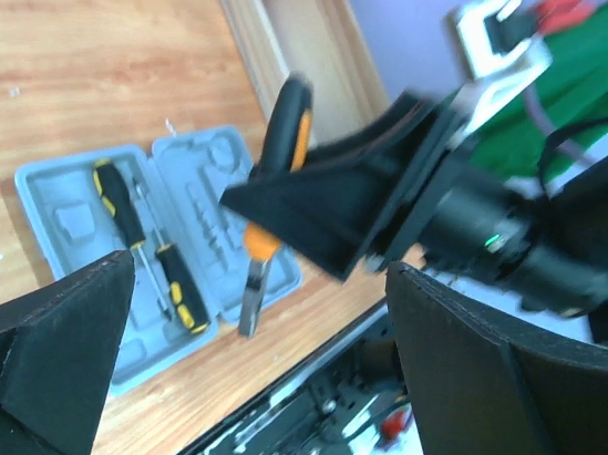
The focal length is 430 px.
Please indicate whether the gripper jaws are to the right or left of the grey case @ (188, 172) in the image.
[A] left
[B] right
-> B
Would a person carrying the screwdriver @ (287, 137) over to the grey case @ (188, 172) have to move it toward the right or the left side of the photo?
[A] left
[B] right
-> A
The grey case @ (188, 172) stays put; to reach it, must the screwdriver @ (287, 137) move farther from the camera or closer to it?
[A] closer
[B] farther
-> B
